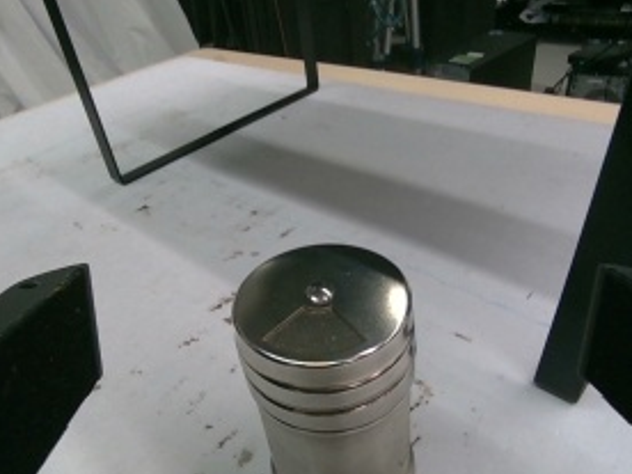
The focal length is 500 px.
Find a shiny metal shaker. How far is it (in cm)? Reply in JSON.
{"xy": [321, 305], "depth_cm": 10.8}
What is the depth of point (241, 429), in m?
0.178
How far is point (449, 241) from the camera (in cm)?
25.1
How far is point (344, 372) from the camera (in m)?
0.097
